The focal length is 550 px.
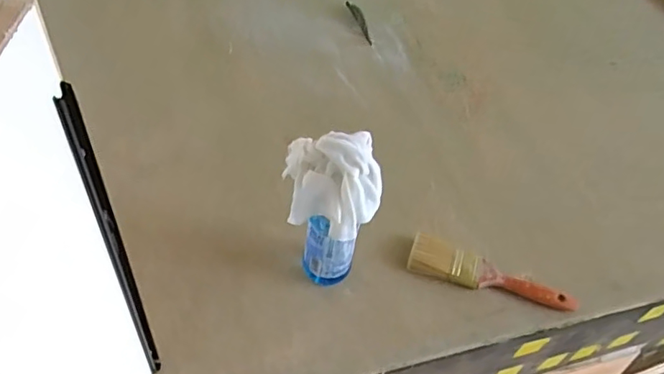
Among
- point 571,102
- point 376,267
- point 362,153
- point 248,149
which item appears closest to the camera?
point 362,153

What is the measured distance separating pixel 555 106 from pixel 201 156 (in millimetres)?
615

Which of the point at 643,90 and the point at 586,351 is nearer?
the point at 643,90

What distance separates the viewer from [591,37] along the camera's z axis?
1.108m

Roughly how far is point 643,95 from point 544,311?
53.7 centimetres

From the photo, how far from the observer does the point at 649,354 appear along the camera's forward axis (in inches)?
58.16

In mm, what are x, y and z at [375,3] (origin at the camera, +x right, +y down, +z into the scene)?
(87, -367, 1111)

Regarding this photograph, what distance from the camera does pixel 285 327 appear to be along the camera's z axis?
66.3cm

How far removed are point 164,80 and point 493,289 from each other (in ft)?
1.987

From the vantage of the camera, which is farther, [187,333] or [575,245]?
[575,245]

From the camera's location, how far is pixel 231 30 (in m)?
1.033

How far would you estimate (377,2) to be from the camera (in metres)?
1.114

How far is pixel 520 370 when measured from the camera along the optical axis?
120.3 cm

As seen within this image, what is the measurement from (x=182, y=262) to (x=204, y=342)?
0.113 m

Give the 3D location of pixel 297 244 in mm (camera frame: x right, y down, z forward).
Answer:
(-46, 76, 730)

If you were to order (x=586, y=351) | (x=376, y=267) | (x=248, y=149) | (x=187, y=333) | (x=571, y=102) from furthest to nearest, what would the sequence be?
(x=586, y=351) → (x=571, y=102) → (x=248, y=149) → (x=376, y=267) → (x=187, y=333)

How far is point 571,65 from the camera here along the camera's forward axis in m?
1.051

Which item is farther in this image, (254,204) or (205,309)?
(254,204)

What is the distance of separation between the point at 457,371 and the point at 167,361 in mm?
659

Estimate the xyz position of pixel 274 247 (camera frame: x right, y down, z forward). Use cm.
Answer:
(-7.5, 7.9, 72.8)

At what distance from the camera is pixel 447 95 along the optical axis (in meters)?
0.967

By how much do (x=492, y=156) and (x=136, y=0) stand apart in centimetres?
71.5

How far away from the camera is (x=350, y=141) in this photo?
1.812 feet
